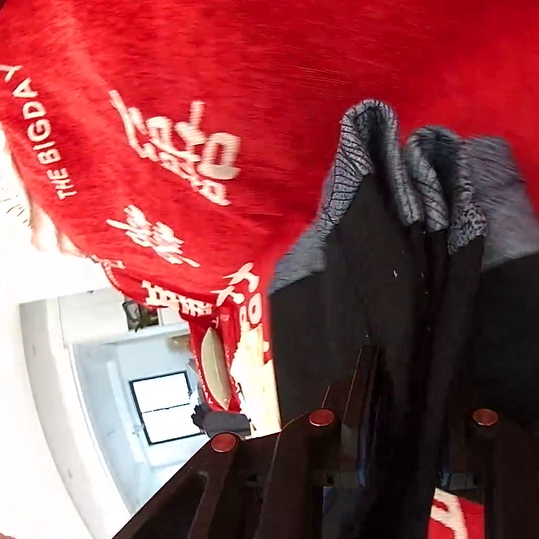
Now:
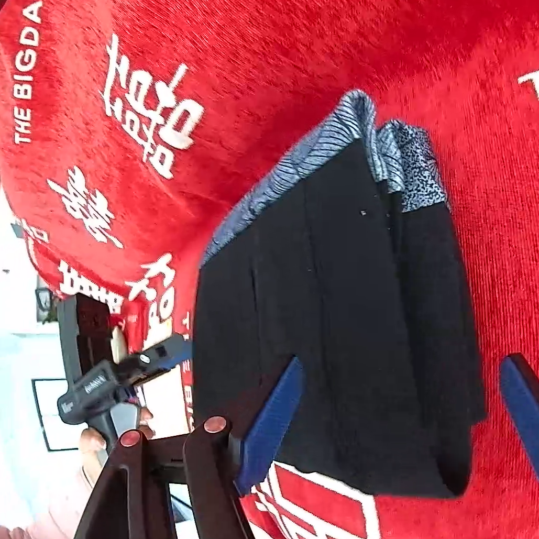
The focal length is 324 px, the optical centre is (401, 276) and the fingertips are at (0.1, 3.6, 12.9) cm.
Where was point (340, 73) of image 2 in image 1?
[383, 70]
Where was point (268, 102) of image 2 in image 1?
[307, 118]
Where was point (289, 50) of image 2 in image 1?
[310, 58]
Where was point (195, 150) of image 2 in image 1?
[243, 176]
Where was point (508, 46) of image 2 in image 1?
out of view
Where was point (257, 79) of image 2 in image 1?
[284, 98]
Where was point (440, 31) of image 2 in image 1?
out of view
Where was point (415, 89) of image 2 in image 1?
[479, 76]
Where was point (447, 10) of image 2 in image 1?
out of view
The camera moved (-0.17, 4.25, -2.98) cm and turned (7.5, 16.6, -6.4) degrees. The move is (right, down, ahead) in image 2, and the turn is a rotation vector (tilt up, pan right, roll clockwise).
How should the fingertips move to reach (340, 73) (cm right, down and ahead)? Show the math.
Same point in image 1: (383, 70)
Lens distortion: too large to triangulate
Depth by eye ≈ 18.0 cm
Right of the camera ≈ -4.0 cm
Down from the camera ≈ -13.3 cm
From the fingertips = (right, down, depth) - fingertips = (-4.0, -13.3, 18.0) - (0.1, 3.6, 12.9) = (-4.1, -16.9, 5.1) cm
Between the fingers? no
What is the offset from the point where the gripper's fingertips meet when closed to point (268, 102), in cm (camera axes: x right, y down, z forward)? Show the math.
Same point in image 1: (307, 118)
Lens distortion: too large to triangulate
Depth by eye ≈ 19.9 cm
Right of the camera ≈ -9.8 cm
Down from the camera ≈ -12.7 cm
From the fingertips = (right, down, depth) - fingertips = (-9.8, -12.7, 19.9) - (0.1, 3.6, 12.9) = (-9.9, -16.3, 7.0) cm
Between the fingers? no
